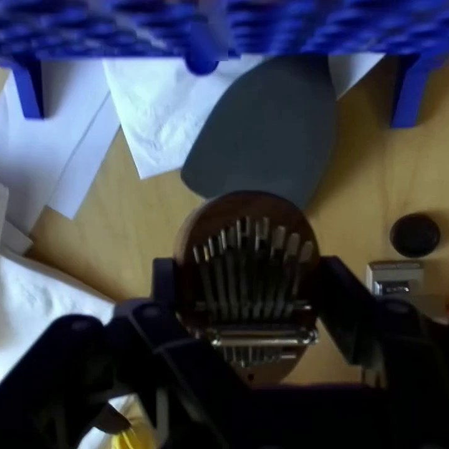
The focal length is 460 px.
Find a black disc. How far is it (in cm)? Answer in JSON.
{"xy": [415, 235], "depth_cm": 32.2}
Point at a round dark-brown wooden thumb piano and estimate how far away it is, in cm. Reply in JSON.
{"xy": [249, 249], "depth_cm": 15.5}
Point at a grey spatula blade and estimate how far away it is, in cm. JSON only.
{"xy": [268, 131], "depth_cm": 30.0}
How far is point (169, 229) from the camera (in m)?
0.357
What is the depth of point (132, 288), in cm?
37.6
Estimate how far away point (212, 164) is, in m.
0.326
